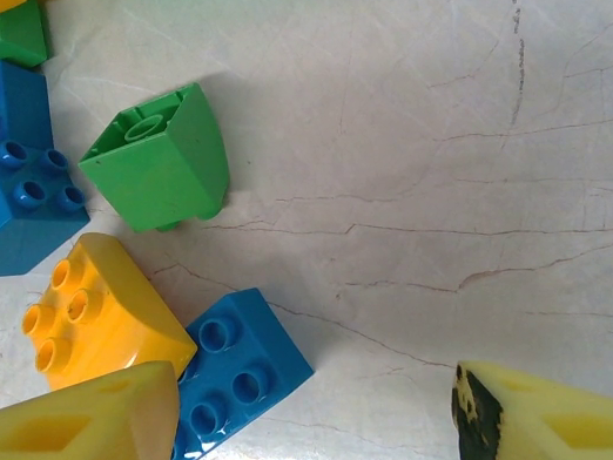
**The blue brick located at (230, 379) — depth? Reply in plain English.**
12.7cm, roughly.

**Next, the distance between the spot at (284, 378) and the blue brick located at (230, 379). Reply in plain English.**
It's about 1.5cm.

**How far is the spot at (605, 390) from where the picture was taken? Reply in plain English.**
11.5cm or so.

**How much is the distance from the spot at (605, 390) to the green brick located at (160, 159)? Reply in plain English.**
roughly 12.9cm

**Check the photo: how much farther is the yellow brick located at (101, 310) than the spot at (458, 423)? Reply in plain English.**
Roughly 3.1cm farther from the camera.

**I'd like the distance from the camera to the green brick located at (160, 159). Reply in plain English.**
Its depth is about 12.7cm.

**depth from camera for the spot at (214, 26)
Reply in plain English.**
It's roughly 15.4cm from the lens.

